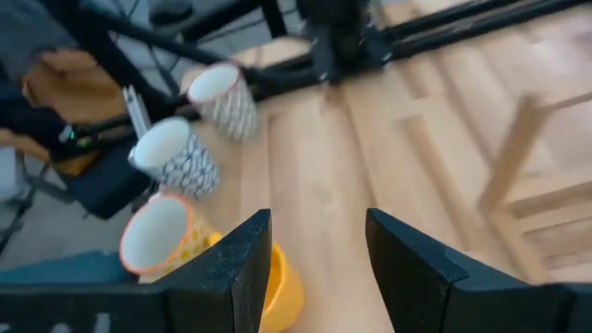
I'm trying to figure out if the spot at [438, 48] or the spot at [67, 164] is closer to the camera. Which? Answer: The spot at [438, 48].
I'd like to know the distance between the spot at [67, 164] and the spot at [504, 103]. Report lengths in centimeters. Answer: About 122.7 cm.
Estimate the distance that separates the spot at [339, 274] and the spot at [346, 311]. Report lengths in centimeters. Answer: About 3.7 cm.
As seen in the photo, which lies farther from the camera: the spot at [504, 103] or the spot at [110, 214]? Answer: The spot at [110, 214].
As seen in the photo, which lies farther from the camera: the spot at [68, 165] or the spot at [346, 311]? Answer: The spot at [68, 165].
